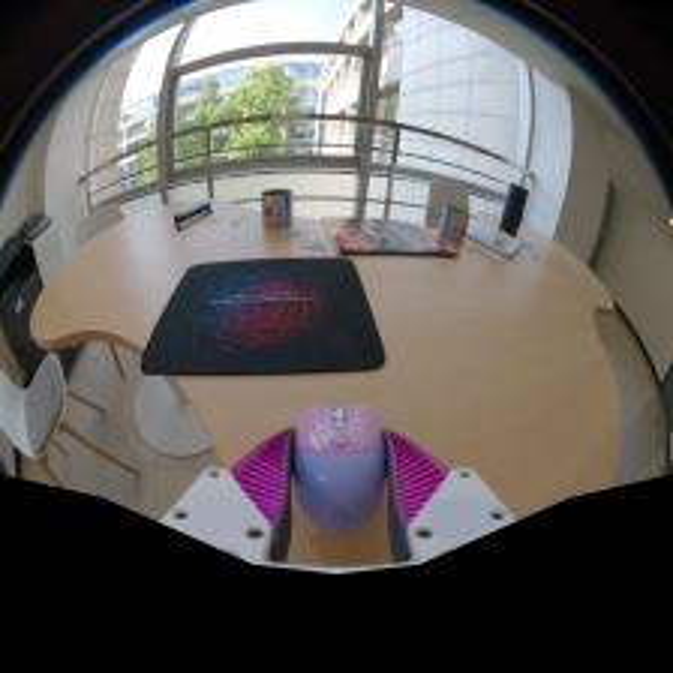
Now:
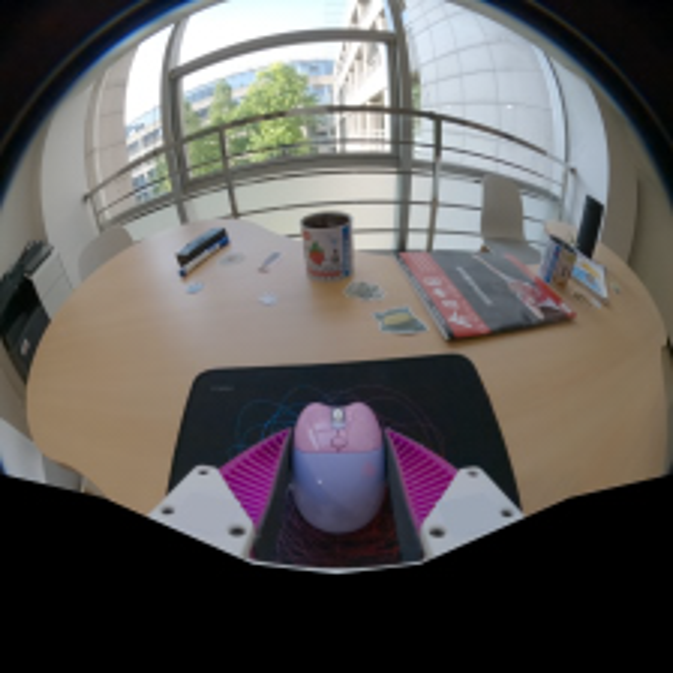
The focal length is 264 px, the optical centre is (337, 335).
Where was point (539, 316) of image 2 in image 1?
[418, 250]
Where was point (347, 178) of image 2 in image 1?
[312, 177]
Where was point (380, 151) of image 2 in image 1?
[344, 155]
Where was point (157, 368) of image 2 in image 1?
[161, 268]
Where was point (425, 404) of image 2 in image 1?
[315, 273]
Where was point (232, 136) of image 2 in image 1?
[215, 133]
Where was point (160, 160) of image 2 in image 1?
[152, 151]
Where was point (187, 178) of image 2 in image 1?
[173, 169]
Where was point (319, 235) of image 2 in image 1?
[271, 200]
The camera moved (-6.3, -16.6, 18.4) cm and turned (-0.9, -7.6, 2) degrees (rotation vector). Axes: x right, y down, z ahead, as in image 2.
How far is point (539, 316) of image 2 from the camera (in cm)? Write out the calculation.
Match in image 1: (418, 250)
Lens distortion: too large to triangulate
Estimated depth ≈ 29.7 cm
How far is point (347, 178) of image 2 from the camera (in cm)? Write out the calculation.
Match in image 1: (312, 177)
Lens distortion: too large to triangulate
Estimated depth ≈ 143.0 cm
